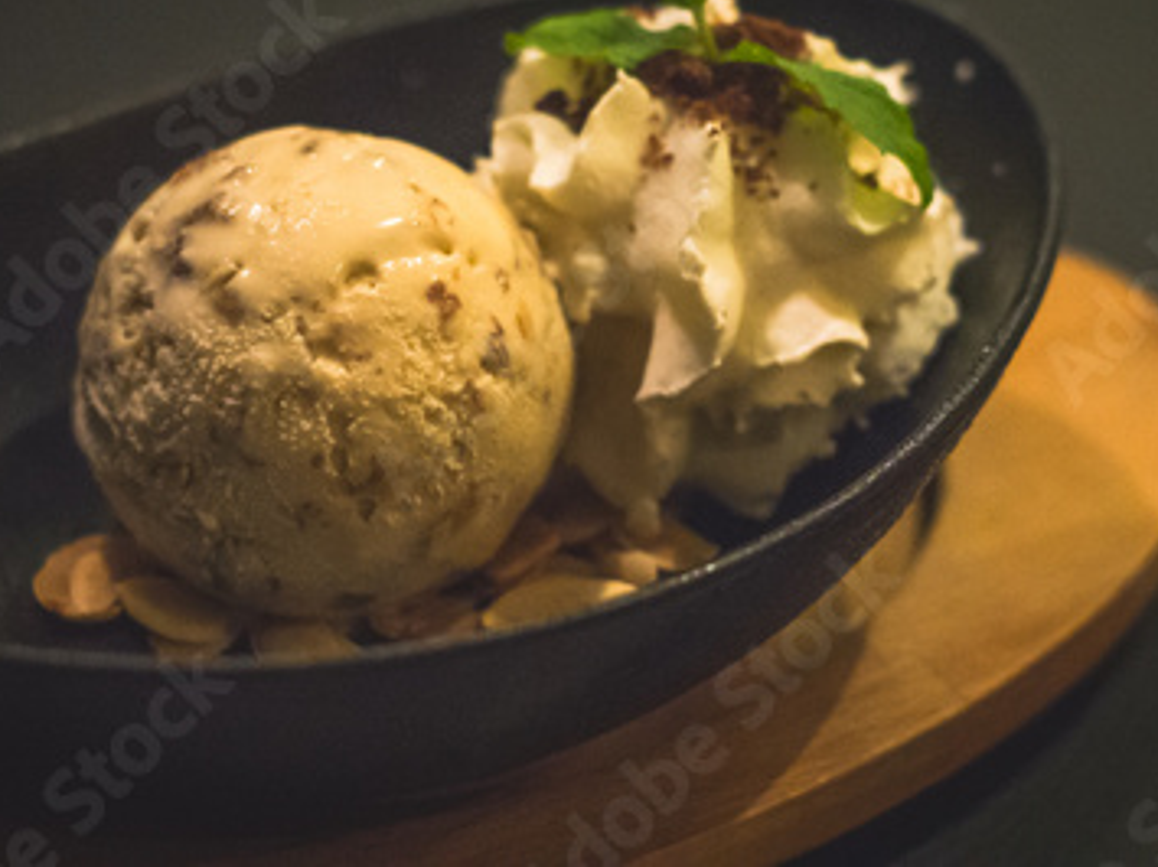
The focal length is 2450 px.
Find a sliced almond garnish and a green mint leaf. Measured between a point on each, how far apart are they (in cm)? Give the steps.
Sliced almond garnish: at (552, 598), depth ~ 27.0 cm
Green mint leaf: at (856, 109), depth ~ 27.0 cm
Difference across the image ~ 6.3 cm
Depth difference = 27.0 - 27.0 = 0.0 cm
Total distance = sqrt(difference across the image**2 + depth difference**2) = sqrt(6.3**2 + 0.0**2) = 6.3 cm
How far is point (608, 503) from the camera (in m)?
0.285
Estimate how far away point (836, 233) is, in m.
0.278
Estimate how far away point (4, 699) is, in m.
0.229
